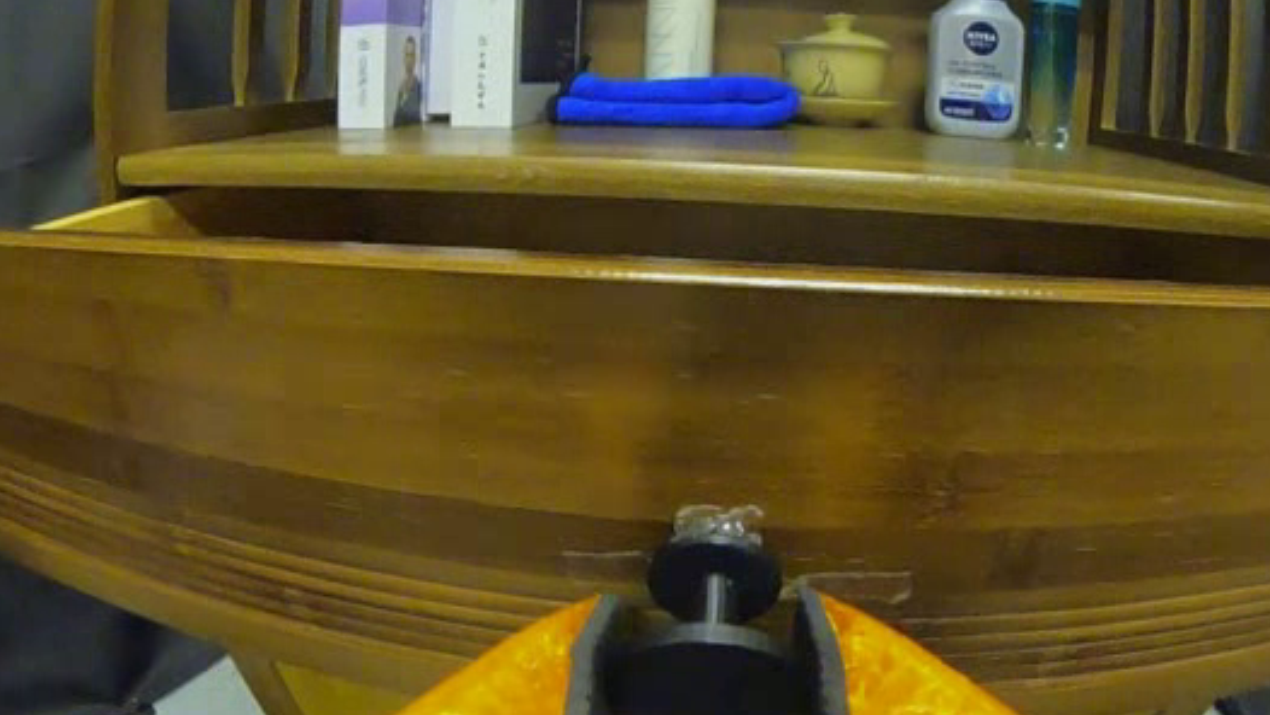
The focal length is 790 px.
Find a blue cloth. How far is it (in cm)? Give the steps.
Location: (607, 100)
Edge pixels: (561, 98), (798, 104)
Size in the image = √((798 - 561)² + (104 - 98)²) = 237 px
Physical size ≈ 12.8 cm
Distance from the camera = focal length × physical size / size in the image = 790 × 12.8 / 237 = 42.7 cm
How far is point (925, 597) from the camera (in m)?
0.161
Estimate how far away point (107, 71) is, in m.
0.235
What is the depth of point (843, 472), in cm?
15.1
